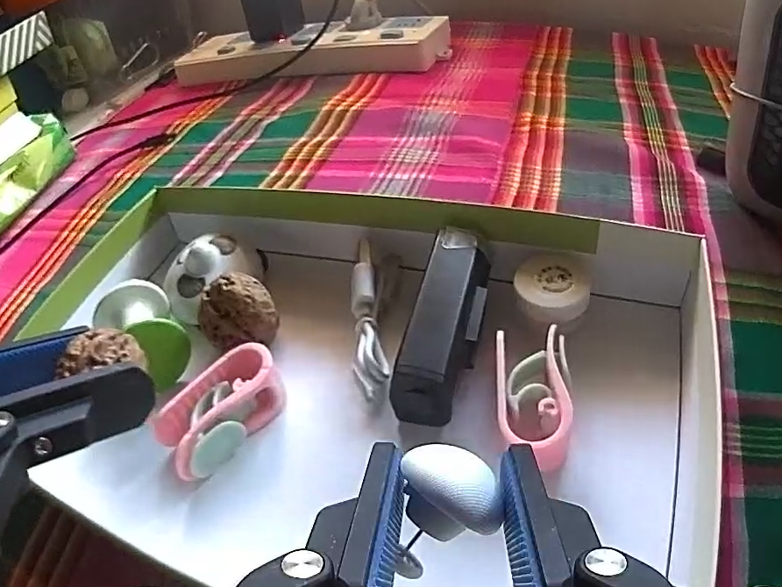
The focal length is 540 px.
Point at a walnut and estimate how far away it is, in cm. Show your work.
Location: (238, 311)
Endpoints: (229, 273), (243, 343)
Span in pixels = sqrt((243 - 229)^2 + (343 - 273)^2) = 71 px
Physical span ≈ 2.5 cm
Distance = focal length * physical span / span in pixels = 540 * 2.5 / 71 = 19.0 cm
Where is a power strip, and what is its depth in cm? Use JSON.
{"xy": [403, 42], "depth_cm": 36.2}
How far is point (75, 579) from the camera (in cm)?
13.6
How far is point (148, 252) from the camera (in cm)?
22.8
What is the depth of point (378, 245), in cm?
21.0
